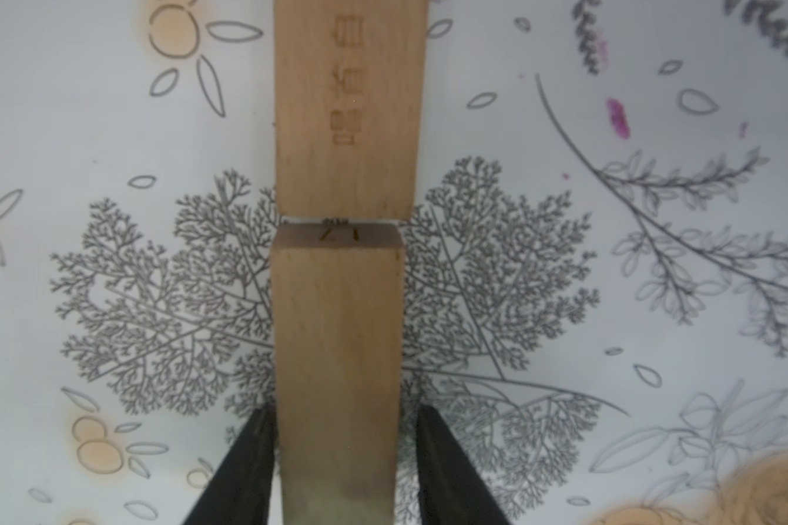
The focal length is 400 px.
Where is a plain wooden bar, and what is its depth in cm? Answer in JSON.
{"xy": [335, 266], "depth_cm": 7.3}
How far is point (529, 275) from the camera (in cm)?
8.9
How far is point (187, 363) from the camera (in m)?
0.093
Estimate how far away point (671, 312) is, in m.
0.092
